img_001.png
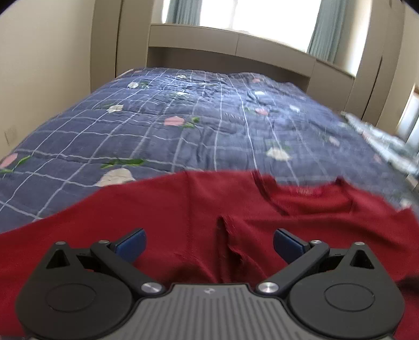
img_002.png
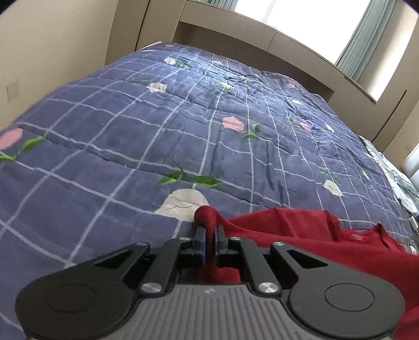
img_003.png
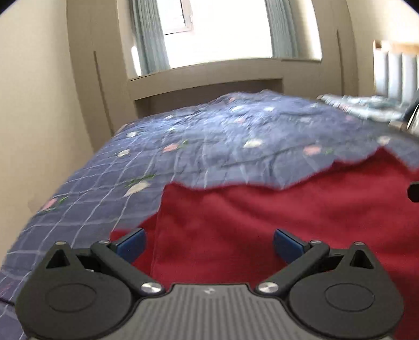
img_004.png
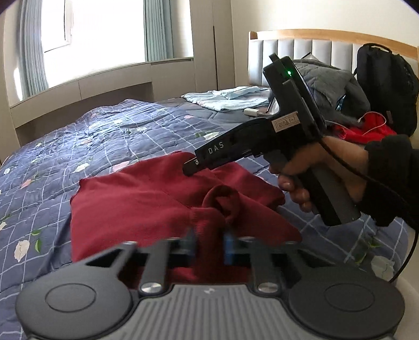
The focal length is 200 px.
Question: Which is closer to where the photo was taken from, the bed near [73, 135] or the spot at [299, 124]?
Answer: The spot at [299, 124].

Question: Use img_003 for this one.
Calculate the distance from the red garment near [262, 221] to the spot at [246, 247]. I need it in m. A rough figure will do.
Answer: ~0.04 m.

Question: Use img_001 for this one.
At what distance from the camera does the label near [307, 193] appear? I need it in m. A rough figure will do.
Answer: ~0.27 m.

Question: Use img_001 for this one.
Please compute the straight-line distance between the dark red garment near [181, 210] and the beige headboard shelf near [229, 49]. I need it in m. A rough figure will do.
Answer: ~1.55 m.

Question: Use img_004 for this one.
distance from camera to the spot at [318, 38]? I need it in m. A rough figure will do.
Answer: ~1.03 m.

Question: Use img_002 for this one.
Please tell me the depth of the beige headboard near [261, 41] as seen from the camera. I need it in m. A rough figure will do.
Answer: ~1.24 m.

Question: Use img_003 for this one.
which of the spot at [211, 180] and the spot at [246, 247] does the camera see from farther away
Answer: The spot at [211, 180].

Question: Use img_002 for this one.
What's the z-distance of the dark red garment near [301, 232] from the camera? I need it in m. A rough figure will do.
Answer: ~0.20 m.

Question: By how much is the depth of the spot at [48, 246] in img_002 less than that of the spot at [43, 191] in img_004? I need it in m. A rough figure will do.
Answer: 0.27 m.

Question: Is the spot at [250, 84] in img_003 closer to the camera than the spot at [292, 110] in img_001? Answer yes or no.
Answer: No.

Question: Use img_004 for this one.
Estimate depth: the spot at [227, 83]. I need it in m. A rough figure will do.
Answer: ~2.19 m.

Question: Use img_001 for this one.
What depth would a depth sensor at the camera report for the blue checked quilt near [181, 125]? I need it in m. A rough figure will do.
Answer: ~0.40 m.

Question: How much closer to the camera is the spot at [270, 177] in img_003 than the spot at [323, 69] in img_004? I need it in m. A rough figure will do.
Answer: 0.28 m.

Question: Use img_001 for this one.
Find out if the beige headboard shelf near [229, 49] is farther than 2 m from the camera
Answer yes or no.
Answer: No.

